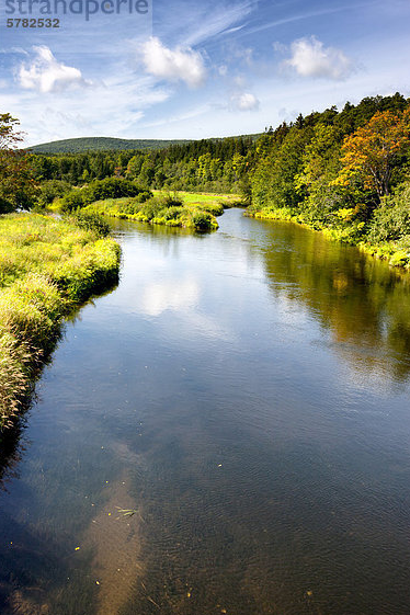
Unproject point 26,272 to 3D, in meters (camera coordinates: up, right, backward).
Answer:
(1.39, -7.00, -15.36)

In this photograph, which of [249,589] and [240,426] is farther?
[240,426]

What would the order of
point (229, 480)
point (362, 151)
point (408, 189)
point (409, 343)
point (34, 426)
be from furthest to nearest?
point (362, 151) → point (408, 189) → point (409, 343) → point (34, 426) → point (229, 480)

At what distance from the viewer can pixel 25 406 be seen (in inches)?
364

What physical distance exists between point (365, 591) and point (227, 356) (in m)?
7.48

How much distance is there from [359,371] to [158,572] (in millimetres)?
8546

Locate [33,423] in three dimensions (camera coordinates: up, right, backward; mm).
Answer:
(-2560, -3789, -8694)

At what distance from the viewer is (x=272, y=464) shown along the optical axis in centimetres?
771

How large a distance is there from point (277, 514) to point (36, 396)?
6367mm

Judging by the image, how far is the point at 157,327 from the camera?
1448 centimetres

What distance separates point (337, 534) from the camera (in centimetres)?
625

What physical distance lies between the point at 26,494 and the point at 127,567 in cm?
234

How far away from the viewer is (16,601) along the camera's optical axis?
199 inches

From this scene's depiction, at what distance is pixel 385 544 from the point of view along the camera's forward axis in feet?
20.1

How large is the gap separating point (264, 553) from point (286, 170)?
6173 centimetres

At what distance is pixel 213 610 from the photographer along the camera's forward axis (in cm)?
503

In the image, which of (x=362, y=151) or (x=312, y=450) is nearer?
(x=312, y=450)

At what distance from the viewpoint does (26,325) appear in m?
11.0

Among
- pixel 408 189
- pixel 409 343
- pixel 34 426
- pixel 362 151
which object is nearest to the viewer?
pixel 34 426

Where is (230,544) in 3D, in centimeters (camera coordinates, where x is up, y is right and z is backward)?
(-356, 39, -595)

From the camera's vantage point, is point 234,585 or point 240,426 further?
point 240,426

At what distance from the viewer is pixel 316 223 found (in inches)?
1837

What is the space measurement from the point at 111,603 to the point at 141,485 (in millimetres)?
2034
